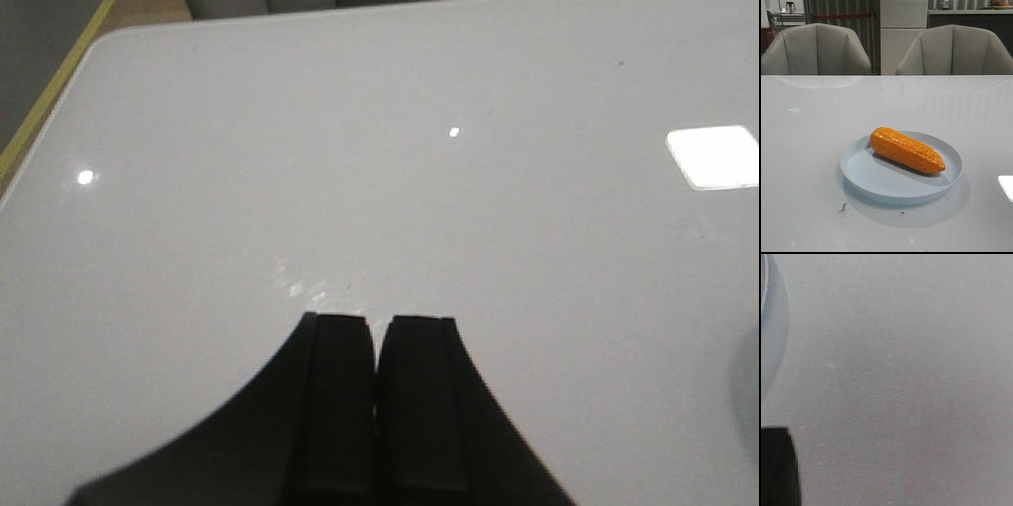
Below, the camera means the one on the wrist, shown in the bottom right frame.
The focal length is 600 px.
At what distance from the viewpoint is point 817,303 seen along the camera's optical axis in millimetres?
383

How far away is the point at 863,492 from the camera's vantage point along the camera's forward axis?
1.151ft

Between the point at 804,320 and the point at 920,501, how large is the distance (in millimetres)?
130

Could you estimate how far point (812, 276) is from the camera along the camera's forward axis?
38.8cm

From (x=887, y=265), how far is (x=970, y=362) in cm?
8.4

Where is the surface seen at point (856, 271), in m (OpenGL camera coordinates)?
(-0.020, 0.069, -0.385)

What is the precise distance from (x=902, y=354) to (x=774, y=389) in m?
0.081

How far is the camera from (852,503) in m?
0.350

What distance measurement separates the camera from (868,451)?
0.356 m

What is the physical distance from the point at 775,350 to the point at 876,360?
0.064 meters

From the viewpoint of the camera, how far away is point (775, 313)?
38.5 centimetres

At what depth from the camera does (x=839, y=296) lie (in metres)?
0.382

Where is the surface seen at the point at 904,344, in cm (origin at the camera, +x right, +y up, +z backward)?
(1.0, 2.2, -36.9)

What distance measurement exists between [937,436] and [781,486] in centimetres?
25.5

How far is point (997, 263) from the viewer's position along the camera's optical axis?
374 millimetres

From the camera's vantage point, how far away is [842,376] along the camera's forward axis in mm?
369

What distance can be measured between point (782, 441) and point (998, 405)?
0.259m

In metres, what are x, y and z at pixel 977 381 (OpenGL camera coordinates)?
(0.054, -0.001, -0.357)
